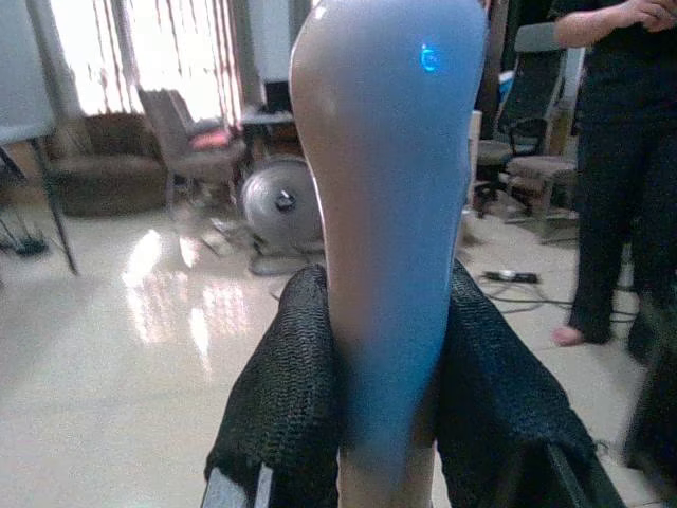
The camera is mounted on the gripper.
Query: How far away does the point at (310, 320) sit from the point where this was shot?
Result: Maybe 7.1 centimetres.
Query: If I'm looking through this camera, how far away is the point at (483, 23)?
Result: Its depth is about 6.3 centimetres.
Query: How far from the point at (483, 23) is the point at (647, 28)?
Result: Close to 119.5 centimetres.
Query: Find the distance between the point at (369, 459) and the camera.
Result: Its depth is about 7.9 centimetres.
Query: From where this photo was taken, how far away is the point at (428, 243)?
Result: 6.2 centimetres, roughly.
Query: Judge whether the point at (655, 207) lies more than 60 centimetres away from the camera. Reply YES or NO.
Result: YES
